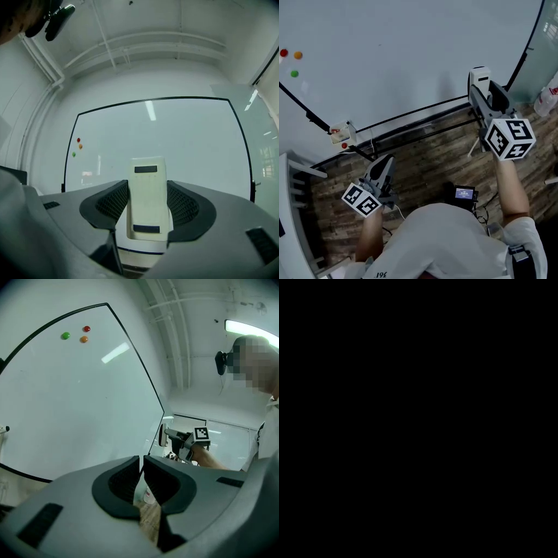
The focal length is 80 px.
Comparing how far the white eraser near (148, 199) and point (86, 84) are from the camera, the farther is point (86, 84).
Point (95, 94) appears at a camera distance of forty-nine inches.
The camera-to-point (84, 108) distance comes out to forty-six inches.
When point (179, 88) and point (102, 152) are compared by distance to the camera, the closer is point (102, 152).
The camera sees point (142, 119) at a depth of eighteen inches.
